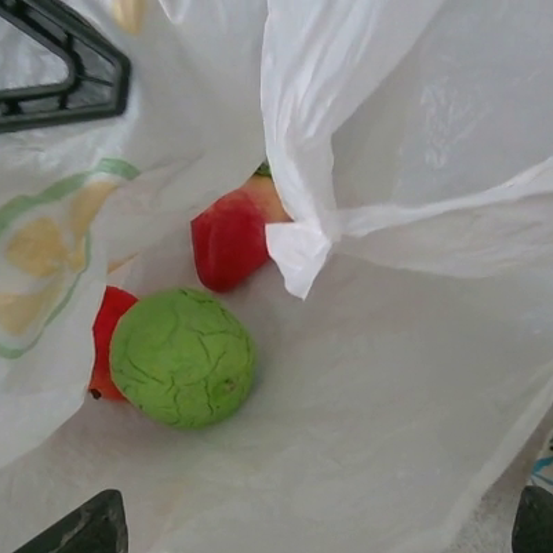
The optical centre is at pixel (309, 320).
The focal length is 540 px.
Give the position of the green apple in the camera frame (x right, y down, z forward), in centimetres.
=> (-5.7, 1.7, 24.4)
